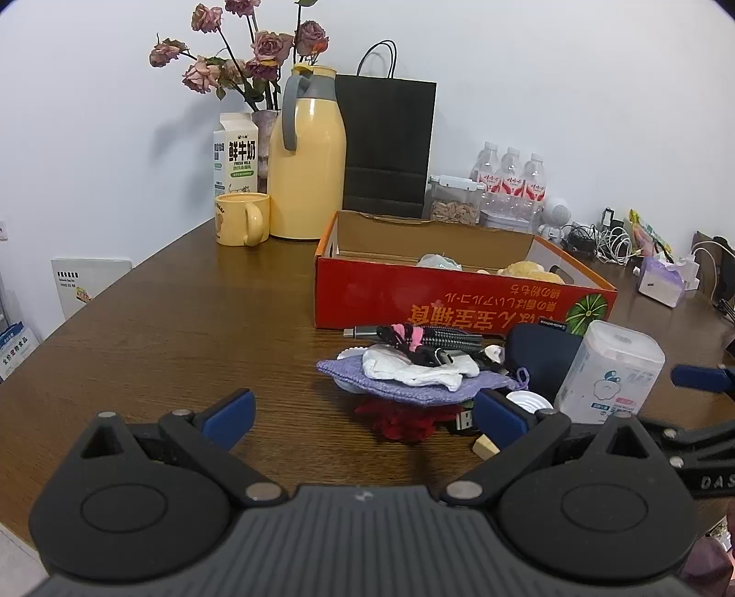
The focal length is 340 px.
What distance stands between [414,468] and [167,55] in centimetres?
79.6

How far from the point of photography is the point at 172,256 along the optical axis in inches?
18.73

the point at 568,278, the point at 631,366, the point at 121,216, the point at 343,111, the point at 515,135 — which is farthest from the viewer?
the point at 121,216

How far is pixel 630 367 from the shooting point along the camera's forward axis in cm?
17.2

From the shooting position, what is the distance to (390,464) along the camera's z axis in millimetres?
192

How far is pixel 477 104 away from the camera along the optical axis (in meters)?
0.685

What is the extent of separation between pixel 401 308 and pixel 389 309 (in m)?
0.011

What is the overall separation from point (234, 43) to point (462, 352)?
863 millimetres

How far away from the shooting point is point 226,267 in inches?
17.60

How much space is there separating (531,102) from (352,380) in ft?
2.758

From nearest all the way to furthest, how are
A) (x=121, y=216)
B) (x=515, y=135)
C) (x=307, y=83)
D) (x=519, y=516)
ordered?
(x=519, y=516) → (x=307, y=83) → (x=515, y=135) → (x=121, y=216)

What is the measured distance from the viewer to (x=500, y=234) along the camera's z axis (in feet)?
1.654

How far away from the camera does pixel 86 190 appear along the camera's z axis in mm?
750

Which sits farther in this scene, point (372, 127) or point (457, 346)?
point (372, 127)

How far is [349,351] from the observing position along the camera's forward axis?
0.259 metres

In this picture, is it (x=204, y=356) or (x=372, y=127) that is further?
(x=372, y=127)

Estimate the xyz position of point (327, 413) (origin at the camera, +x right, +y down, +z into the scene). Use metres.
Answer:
(-0.025, 0.073, 0.227)

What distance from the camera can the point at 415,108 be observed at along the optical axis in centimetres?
60.0

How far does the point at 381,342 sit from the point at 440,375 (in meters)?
0.054

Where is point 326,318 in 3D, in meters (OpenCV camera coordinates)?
(-0.035, 0.011, 0.316)

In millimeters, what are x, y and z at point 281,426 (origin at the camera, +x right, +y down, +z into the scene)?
(-55, 79, 211)

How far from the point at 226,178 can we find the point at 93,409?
0.520 m

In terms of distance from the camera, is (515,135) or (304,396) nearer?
(304,396)
